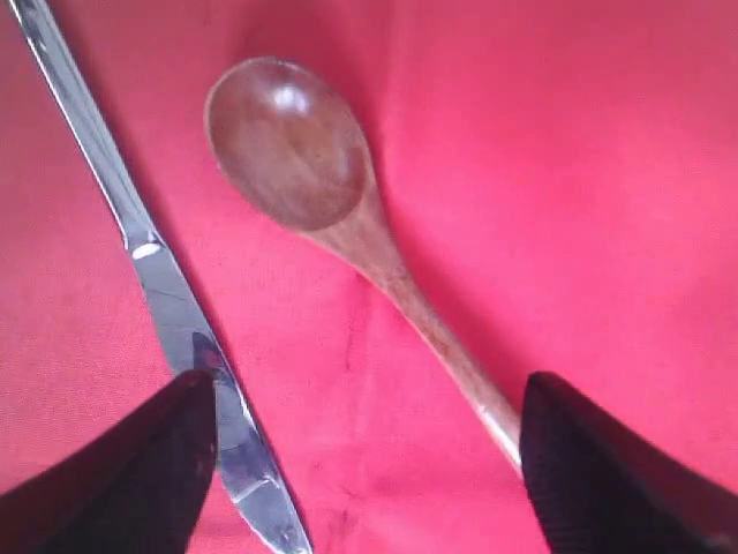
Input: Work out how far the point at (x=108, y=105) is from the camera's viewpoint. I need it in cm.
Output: 16.7 centimetres
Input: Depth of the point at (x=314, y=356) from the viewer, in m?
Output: 0.166 metres
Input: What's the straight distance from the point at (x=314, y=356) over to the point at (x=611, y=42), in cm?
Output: 13.3 centimetres
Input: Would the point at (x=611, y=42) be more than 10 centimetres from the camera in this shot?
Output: yes
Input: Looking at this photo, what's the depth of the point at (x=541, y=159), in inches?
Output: 7.0 inches
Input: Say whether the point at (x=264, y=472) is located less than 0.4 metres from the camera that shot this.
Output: yes
